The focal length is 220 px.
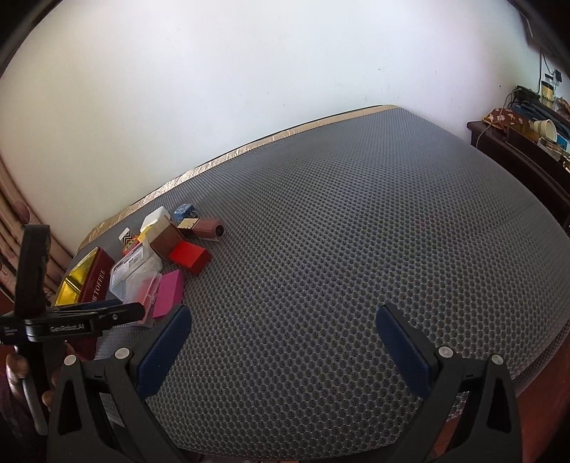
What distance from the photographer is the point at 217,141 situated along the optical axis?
0.546 meters

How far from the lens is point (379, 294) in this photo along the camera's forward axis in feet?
0.547

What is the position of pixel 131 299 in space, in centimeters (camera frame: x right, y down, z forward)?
(-21.6, 7.9, 24.6)

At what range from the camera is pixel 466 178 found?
220 millimetres

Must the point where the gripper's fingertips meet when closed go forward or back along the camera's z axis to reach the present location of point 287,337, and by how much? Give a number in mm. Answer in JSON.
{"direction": "forward", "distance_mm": 40}

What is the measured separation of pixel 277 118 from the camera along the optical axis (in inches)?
20.67

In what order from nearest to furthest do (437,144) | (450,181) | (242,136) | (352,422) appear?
(352,422) < (450,181) < (437,144) < (242,136)

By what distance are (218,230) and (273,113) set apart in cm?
41.1

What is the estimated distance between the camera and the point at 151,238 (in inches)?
10.59

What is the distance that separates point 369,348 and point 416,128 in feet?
1.408

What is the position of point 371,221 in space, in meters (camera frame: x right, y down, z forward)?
(0.093, -0.023, 0.222)

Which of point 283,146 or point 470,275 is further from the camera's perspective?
point 283,146

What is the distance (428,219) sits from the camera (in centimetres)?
19.8

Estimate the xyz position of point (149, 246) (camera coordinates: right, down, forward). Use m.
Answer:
(-0.197, 0.005, 0.275)

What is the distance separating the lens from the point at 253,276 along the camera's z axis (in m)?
0.220

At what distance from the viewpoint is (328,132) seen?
42.2cm

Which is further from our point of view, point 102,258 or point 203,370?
point 102,258

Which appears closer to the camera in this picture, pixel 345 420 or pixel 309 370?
pixel 345 420

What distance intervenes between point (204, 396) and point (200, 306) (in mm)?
98

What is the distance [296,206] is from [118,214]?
65.7cm

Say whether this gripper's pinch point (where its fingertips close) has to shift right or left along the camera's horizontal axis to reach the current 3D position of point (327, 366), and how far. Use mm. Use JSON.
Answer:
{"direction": "right", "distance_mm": 30}

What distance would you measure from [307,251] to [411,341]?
0.158m

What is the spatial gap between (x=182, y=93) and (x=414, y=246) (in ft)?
2.011

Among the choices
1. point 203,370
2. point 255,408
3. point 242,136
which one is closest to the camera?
point 255,408

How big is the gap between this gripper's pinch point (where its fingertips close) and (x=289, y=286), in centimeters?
7.2

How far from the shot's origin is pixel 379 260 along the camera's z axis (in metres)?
0.188

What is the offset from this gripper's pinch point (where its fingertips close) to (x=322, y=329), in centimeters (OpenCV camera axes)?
(2.9, 3.2, 3.4)
